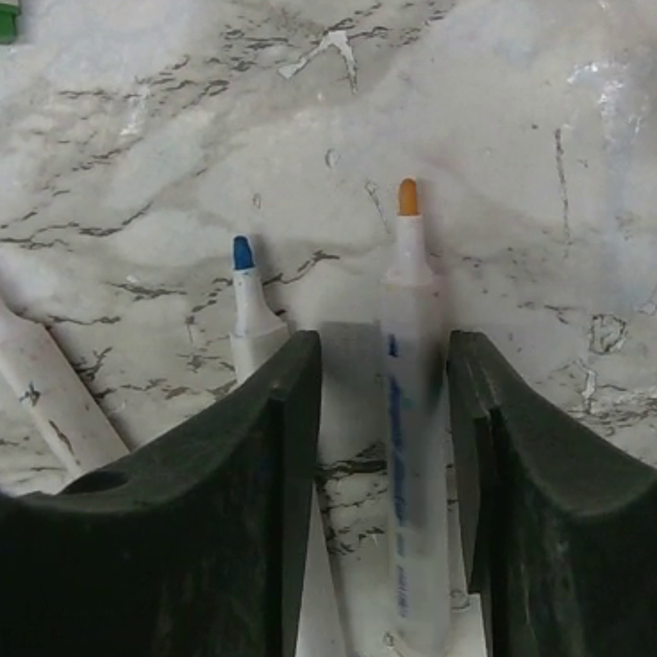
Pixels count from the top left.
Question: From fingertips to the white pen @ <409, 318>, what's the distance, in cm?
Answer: 0.9

